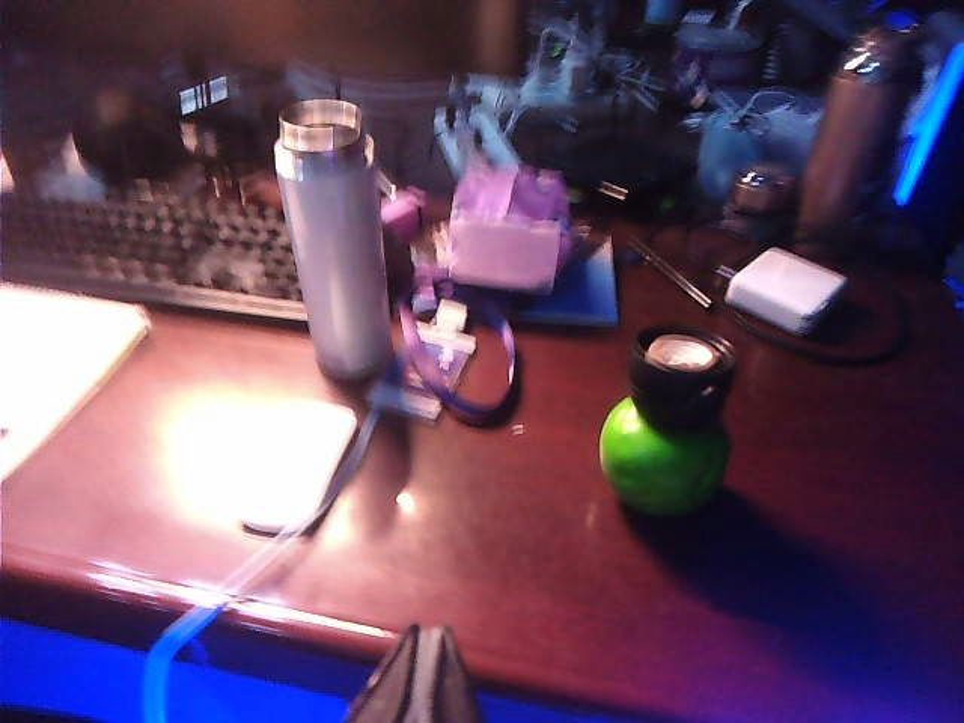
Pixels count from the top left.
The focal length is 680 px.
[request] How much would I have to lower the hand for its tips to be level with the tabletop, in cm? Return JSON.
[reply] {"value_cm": 27.6}
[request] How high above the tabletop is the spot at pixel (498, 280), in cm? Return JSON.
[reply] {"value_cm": 3.0}
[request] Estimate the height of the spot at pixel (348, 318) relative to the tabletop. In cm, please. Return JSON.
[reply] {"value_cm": 5.6}
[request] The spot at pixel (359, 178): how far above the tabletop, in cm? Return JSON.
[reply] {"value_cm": 16.4}
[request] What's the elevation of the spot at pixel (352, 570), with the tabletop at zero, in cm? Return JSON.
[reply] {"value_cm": 0.0}
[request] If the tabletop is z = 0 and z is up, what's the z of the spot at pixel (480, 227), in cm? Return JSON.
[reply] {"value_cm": 7.8}
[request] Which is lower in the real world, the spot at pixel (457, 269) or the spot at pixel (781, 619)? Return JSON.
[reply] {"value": "spot at pixel (781, 619)"}
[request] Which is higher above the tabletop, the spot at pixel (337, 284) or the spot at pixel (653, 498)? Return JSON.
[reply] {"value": "spot at pixel (337, 284)"}
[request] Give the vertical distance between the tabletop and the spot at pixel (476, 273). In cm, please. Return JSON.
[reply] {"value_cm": 3.5}
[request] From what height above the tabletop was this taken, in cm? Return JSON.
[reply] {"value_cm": 36.6}
